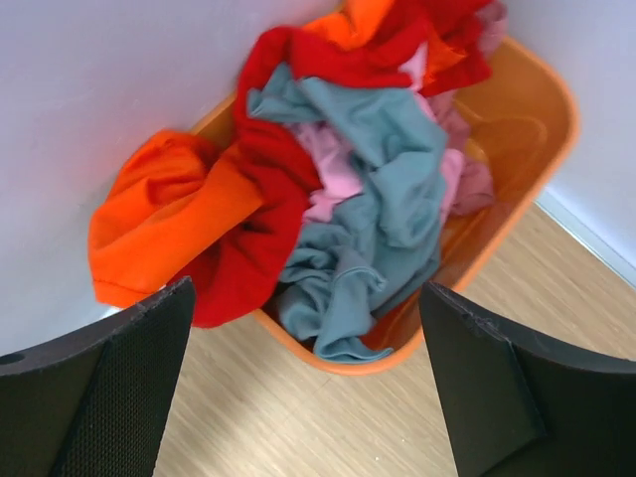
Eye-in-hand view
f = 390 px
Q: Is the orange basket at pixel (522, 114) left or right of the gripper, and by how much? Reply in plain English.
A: The lateral shift required before the jaws line up with the orange basket at pixel (522, 114) is 23.4 centimetres right.
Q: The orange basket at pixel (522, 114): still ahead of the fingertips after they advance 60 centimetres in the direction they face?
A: No.
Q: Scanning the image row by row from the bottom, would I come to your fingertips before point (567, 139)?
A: Yes.
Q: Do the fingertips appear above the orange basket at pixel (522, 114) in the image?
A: No.
